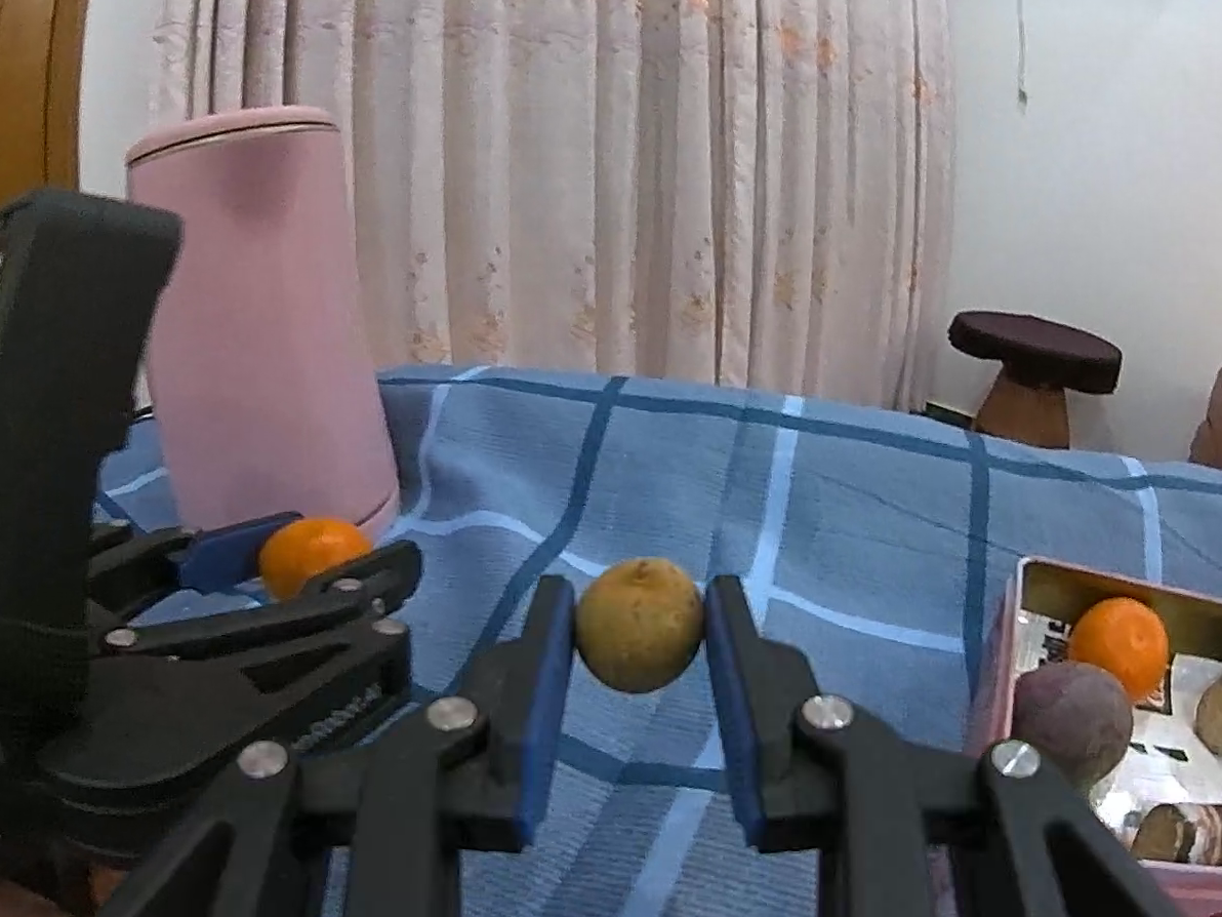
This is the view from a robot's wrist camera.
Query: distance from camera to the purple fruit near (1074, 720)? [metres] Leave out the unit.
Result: 0.139
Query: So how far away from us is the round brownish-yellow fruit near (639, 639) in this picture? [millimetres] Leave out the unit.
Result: 109
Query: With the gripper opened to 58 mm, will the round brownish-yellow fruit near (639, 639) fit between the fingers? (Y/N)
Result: Y.
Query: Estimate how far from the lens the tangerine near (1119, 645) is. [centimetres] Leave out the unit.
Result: 17.9
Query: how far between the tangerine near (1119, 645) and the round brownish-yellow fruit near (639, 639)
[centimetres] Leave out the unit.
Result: 20.5
